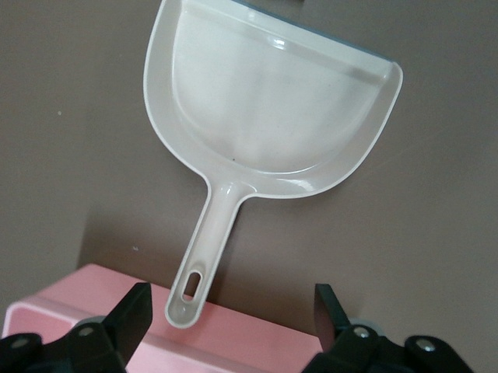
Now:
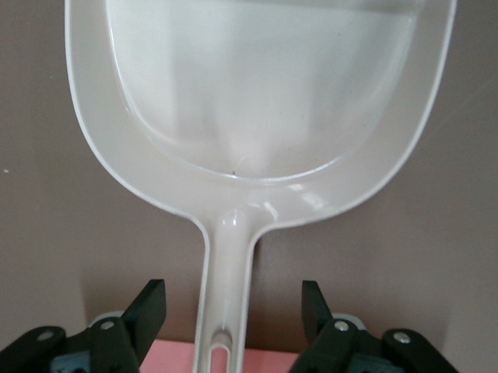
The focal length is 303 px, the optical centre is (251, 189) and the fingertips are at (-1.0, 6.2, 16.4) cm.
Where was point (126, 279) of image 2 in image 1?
[126, 223]
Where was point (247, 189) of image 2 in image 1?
[240, 172]
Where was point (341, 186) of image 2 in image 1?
[308, 184]
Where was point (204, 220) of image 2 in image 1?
[210, 179]
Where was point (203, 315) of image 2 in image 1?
[191, 249]
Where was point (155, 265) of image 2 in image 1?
[153, 217]
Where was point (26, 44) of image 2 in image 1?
[111, 28]
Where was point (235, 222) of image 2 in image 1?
[229, 191]
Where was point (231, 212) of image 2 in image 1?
[228, 183]
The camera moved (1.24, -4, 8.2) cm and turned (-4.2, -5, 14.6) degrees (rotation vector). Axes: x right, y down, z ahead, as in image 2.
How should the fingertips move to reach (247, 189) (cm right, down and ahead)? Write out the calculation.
In image 1: (240, 172)
Lens distortion: small
Without the rotation = (240, 172) rotated by (4.2, 5, -14.6) degrees = (259, 150)
Shift in y = 150 − 189 = -39 px
Pixels from centre = 150 − 189 = -39 px
Depth = (focal length × move down − pixels from centre × move ahead) ÷ shift = (303 × (-4) − (-39) × 8.2) ÷ (-39) = (-1212 − (-319.8)) ÷ (-39) = -892.2 ÷ (-39) = 22.9 cm
Right of the camera = (x − centre x) × depth ÷ focal length = (247 − 251) × 22.9 ÷ 303 = -0.3 cm
Down from the camera = (y − centre y) × depth ÷ focal length = (189 − 189) × 22.9 ÷ 303 = 0.0 cm
Offset = (right, down, depth) − fingertips = (-0.3, 0.0, 22.9) − (-1.0, 6.2, 16.4) = (0.7, -6.2, 6.5) cm
Would the fingertips close on that exact spot? no
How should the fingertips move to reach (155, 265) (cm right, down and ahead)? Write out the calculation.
In image 1: (153, 217)
Lens distortion: small
Without the rotation = (153, 217) rotated by (4.2, 5, -14.6) degrees = (189, 214)
Shift in y = 214 − 265 = -51 px
Pixels from centre = 214 − 189 = 25 px
Depth = (focal length × move down − pixels from centre × move ahead) ÷ shift = (303 × (-4) − 25 × 8.2) ÷ (-51) = (-1212 − 205) ÷ (-51) = -1417 ÷ (-51) = 27.8 cm
Right of the camera = (x − centre x) × depth ÷ focal length = (155 − 251) × 27.8 ÷ 303 = -8.8 cm
Down from the camera = (y − centre y) × depth ÷ focal length = (265 − 189) × 27.8 ÷ 303 = 7.0 cm
Offset = (right, down, depth) − fingertips = (-8.8, 7.0, 27.8) − (-1.0, 6.2, 16.4) = (-7.8, 0.8, 11.4) cm
Would the fingertips close on that exact spot? no
